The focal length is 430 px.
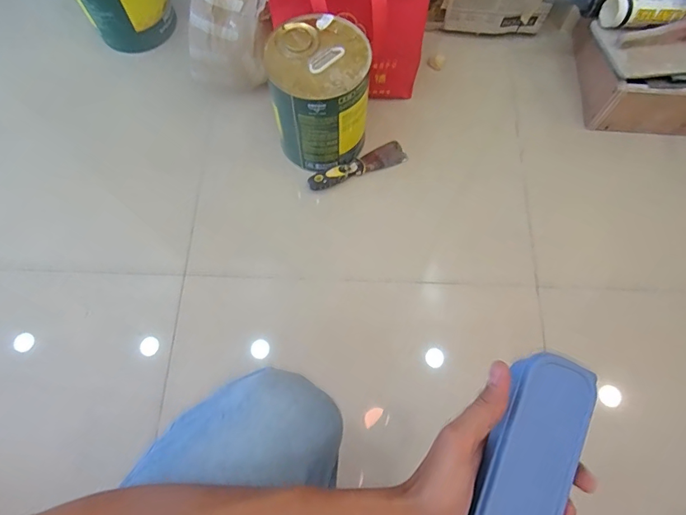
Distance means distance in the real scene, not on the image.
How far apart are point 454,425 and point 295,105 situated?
1.674ft

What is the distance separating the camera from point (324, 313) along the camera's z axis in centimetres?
73.1

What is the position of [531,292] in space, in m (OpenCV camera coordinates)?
(0.310, 0.057, 0.713)

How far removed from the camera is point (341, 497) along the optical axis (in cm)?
29.0

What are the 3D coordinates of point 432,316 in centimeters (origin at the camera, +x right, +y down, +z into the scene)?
(14.6, 9.7, 71.1)

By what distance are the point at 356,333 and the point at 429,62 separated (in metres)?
0.56

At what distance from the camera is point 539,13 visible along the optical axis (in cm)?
84.4

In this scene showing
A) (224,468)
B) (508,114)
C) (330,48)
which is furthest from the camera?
(508,114)

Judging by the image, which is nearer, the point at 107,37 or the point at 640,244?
the point at 640,244

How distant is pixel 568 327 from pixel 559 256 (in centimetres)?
11.8

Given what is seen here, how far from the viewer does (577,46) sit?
0.87 m

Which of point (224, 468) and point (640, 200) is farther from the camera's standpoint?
point (640, 200)

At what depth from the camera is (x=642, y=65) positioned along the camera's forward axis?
726 mm

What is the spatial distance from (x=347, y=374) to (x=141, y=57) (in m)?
0.76

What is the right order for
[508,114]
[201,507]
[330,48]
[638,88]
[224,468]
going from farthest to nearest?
1. [508,114]
2. [638,88]
3. [330,48]
4. [224,468]
5. [201,507]

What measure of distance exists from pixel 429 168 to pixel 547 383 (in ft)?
1.88

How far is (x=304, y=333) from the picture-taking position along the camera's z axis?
0.72 metres

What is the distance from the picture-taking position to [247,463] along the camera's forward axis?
1.102 feet

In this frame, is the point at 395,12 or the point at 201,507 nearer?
the point at 201,507

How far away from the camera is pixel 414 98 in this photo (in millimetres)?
854

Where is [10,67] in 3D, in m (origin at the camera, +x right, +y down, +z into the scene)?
(-0.673, -0.384, 0.878)

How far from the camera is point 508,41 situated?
909 mm

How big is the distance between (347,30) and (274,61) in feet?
0.41
